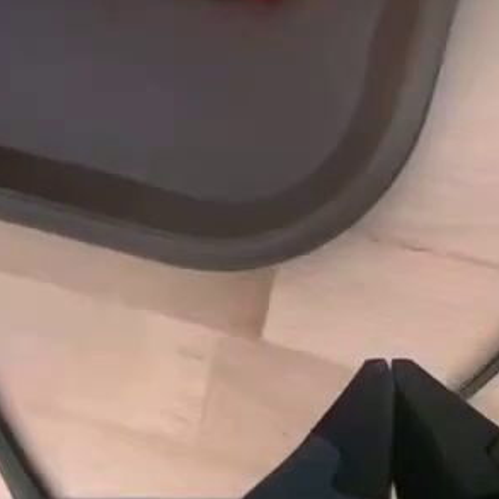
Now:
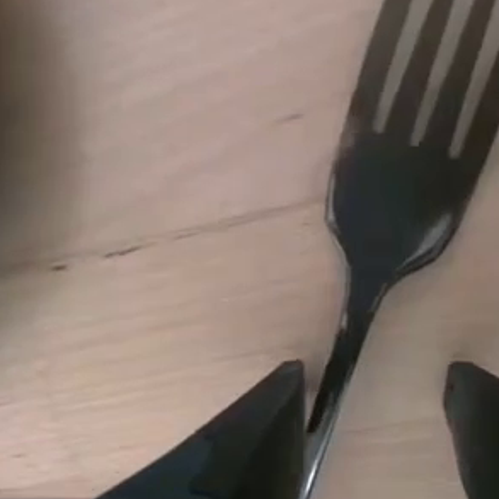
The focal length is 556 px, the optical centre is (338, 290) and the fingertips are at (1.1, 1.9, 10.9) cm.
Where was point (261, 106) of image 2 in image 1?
out of view
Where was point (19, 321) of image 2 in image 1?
[337, 258]
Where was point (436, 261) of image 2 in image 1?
out of view
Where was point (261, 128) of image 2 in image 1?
out of view
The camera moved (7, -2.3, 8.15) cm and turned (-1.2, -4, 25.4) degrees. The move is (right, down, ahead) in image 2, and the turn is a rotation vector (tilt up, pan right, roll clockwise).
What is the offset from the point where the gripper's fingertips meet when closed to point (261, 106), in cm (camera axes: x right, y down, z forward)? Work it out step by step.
In image 1: out of view, so can't triangulate
Depth by eye ≈ 9.5 cm
Right of the camera = (x - centre x) * depth / focal length = (261 - 338) * 9.5 / 556 = -1.3 cm
Down from the camera = (y - centre y) * depth / focal length = (106 - 290) * 9.5 / 556 = -3.1 cm
Offset = (right, down, depth) - fingertips = (-1.3, -3.1, 9.5) - (1.1, 1.9, 10.9) = (-2.4, -5.0, -1.4) cm
Would closing now pinch that exact spot? no
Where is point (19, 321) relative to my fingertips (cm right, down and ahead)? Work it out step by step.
In image 1: (337, 258)
Lens distortion: small
With the camera's turn undone = (337, 258) rotated by (1.2, 4, -25.4) degrees = (358, 242)
Disparity in x = 358 - 19 = 339 px
Pixels from centre = 358 - 338 = 20 px
Depth = (focal length * move right - pixels from centre * move ahead) / disparity = (556 * 7 - 20 * 8.15) / 339 = (3892 - 163) / 339 = 3729 / 339 = 11.0 cm
Right of the camera = (x - centre x) * depth / focal length = (19 - 338) * 11.0 / 556 = -6.3 cm
Down from the camera = (y - centre y) * depth / focal length = (321 - 290) * 11.0 / 556 = 0.6 cm
Offset = (right, down, depth) - fingertips = (-6.3, 0.6, 11.0) - (1.1, 1.9, 10.9) = (-7.4, -1.3, 0.1) cm
Would closing now pinch that exact spot? no
